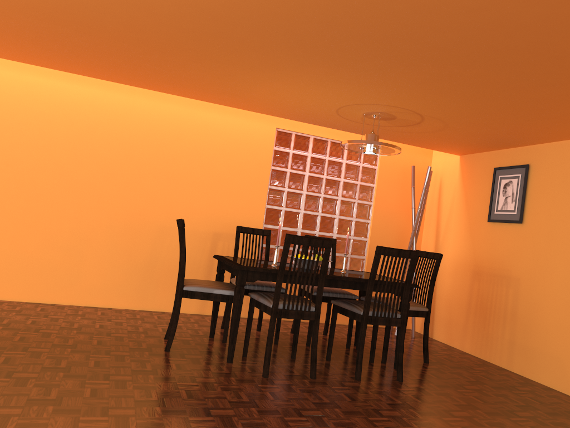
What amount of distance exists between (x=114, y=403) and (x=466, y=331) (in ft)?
10.1

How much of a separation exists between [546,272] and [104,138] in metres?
3.49

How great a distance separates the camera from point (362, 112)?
3.49 metres

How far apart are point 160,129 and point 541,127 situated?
9.41 feet

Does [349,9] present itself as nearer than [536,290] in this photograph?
Yes

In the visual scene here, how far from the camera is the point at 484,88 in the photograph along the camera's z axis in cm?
265

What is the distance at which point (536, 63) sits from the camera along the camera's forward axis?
2.23m

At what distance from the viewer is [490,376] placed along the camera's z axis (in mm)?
3436

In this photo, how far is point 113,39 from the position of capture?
8.76 ft

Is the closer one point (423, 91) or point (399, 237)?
point (423, 91)

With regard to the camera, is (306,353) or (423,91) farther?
(306,353)

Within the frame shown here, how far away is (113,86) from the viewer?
3.99 meters

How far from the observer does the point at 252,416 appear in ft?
7.05

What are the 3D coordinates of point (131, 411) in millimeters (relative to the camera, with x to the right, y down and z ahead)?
(-631, 809, 2030)

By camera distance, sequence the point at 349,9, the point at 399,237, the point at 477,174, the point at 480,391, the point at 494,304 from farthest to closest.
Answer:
the point at 399,237 → the point at 477,174 → the point at 494,304 → the point at 480,391 → the point at 349,9

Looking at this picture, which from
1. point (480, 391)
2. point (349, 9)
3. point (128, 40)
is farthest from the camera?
point (480, 391)

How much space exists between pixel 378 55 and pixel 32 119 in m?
2.78

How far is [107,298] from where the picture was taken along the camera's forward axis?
13.1ft

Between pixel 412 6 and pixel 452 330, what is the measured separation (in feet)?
10.6

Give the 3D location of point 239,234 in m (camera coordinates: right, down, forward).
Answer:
(-0.36, 0.16, 3.83)

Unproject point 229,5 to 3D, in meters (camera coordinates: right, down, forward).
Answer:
(-0.23, -0.87, 2.05)

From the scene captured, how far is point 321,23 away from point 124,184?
2.48 metres

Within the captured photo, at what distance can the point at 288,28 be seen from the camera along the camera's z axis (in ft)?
7.25
